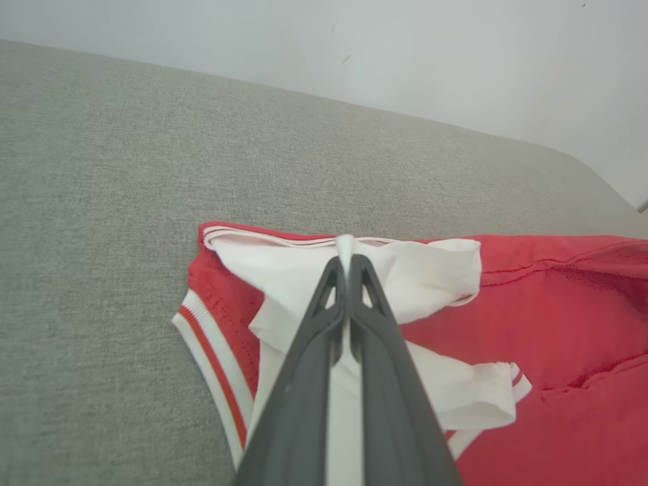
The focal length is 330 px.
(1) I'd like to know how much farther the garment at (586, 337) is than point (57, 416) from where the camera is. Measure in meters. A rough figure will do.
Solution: 0.11 m
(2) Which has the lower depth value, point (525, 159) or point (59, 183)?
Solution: point (59, 183)
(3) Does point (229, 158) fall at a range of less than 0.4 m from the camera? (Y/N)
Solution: Y
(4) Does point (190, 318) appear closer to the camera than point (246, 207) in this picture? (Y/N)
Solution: Y
